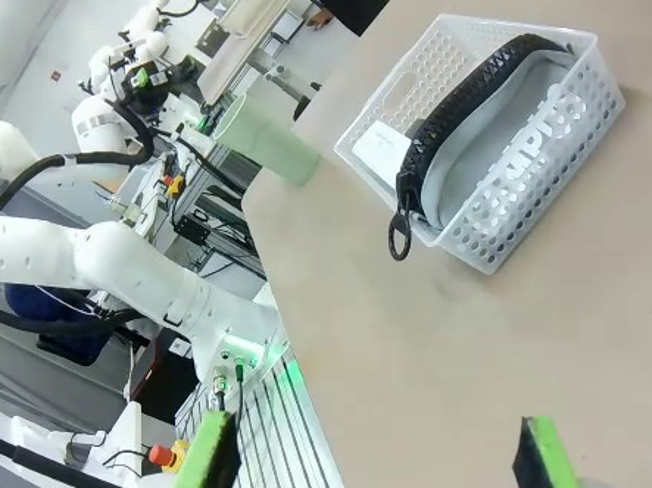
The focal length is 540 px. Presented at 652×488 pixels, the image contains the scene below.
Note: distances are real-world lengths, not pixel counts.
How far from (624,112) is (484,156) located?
0.419ft

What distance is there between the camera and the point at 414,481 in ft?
1.33

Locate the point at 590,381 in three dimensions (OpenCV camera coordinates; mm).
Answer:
(173, 89, 314)

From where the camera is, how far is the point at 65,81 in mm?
4139

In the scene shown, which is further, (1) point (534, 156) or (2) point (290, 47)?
(2) point (290, 47)

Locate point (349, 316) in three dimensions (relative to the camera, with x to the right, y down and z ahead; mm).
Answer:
(28, 86, 632)

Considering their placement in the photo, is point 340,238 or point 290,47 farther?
point 290,47

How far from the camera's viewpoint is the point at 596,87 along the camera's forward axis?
370 mm

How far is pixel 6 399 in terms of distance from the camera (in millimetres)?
2761

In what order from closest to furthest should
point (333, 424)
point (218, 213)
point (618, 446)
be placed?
1. point (618, 446)
2. point (333, 424)
3. point (218, 213)

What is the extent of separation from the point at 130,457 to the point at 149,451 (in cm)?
4.2

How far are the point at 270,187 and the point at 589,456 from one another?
2.814 ft

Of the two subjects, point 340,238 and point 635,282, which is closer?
point 635,282

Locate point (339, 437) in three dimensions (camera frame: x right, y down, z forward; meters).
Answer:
(0.013, 0.198, 0.525)

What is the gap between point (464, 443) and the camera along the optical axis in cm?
38.6

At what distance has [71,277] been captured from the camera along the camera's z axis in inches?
33.67

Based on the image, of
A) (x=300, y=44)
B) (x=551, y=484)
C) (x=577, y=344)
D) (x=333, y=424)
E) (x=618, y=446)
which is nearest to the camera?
(x=551, y=484)

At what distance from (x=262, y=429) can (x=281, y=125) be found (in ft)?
1.77

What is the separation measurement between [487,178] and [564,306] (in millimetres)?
110

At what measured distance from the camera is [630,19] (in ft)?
1.39

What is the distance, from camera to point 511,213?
0.41 metres

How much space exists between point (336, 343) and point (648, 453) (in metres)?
0.41

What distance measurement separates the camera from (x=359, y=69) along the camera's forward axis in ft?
3.35
